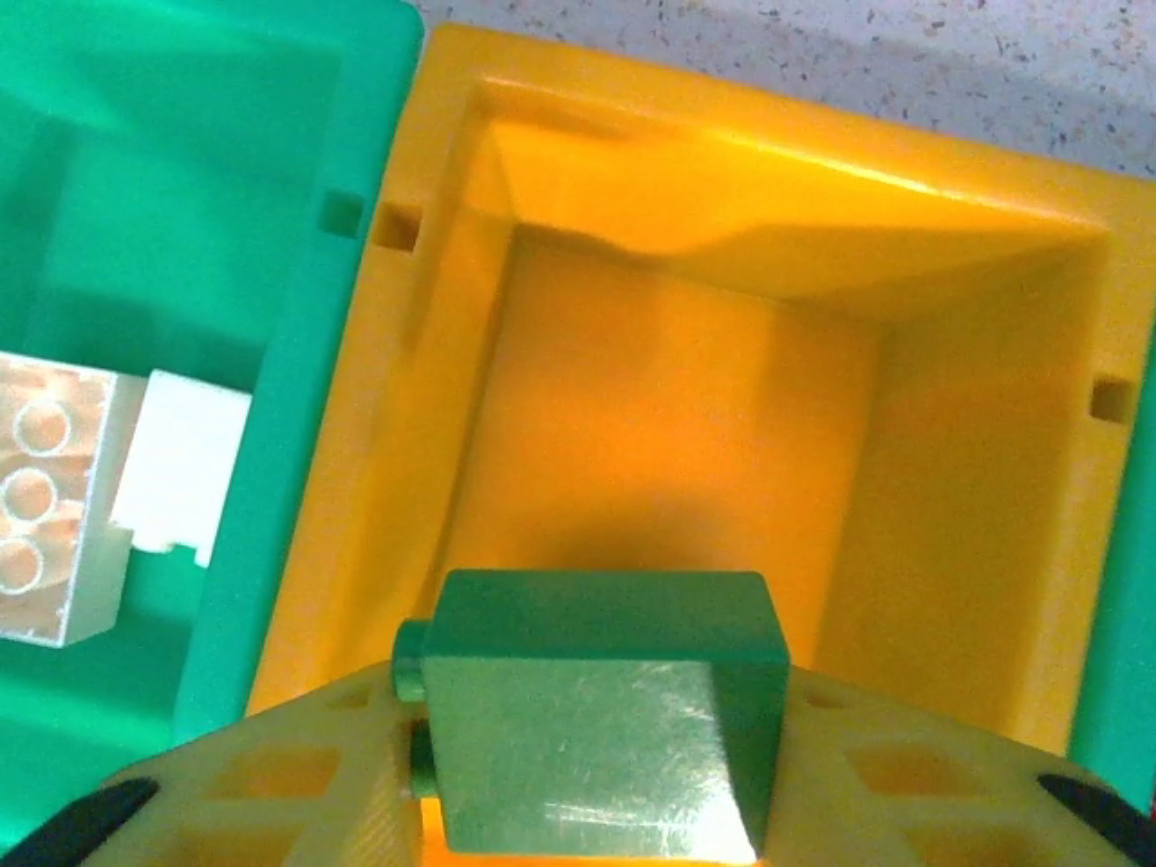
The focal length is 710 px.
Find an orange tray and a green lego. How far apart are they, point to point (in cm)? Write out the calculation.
Orange tray: pixel (687, 416), depth ≈ 18.1 cm
Green lego: pixel (596, 714), depth ≈ 7.2 cm
Offset across the image ≈ 4.3 cm
Depth offset = 18.1 − 7.2 = 10.9 cm
Total distance = √(offset across the image² + depth offset²) = √(4.3² + 10.9²) = 11.7 cm
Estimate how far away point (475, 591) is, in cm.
8.0
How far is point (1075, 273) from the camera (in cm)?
11.5
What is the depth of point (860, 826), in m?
0.055
